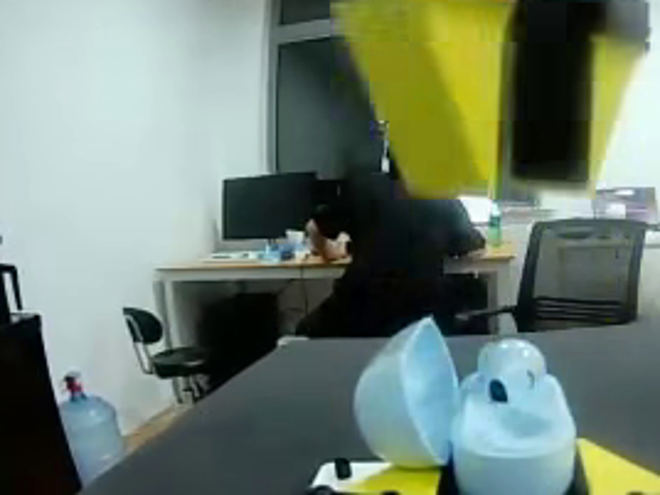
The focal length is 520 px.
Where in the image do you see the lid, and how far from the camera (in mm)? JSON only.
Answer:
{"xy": [405, 390], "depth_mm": 101}

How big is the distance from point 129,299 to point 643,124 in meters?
2.747

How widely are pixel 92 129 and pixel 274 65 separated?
140.8 centimetres

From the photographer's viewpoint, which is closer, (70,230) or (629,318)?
(629,318)

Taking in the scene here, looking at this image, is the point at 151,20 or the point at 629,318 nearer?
the point at 629,318

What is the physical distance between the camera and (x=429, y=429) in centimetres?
10.0

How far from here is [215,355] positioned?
2075 millimetres

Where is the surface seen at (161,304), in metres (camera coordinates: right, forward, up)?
(-0.861, 2.495, -0.268)

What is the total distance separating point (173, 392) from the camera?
8.203ft

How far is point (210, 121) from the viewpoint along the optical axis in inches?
115.69

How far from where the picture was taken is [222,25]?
2.985 metres

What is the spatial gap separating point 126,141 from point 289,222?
36.68 inches

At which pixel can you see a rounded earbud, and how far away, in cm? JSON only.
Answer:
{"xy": [511, 368], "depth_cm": 10.1}

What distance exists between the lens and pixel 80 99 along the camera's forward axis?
200.6 centimetres

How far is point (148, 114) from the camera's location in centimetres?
244.3

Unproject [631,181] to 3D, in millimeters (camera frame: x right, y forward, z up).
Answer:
(1570, 2385, 366)

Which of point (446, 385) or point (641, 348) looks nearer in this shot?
point (446, 385)

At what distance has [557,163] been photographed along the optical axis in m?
0.098

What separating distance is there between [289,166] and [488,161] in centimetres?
313.7
